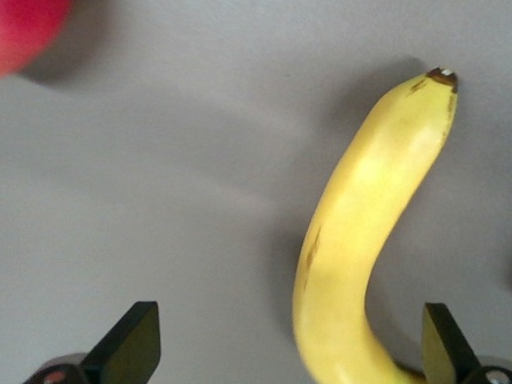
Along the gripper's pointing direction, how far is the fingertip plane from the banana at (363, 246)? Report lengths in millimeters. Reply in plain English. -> Still 42mm.
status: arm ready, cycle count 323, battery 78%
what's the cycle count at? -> the cycle count is 323.
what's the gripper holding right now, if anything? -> nothing, it's open
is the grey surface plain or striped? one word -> plain
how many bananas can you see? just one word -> one
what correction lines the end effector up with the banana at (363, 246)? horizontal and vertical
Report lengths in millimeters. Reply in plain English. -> Slide 31mm right and 18mm up.
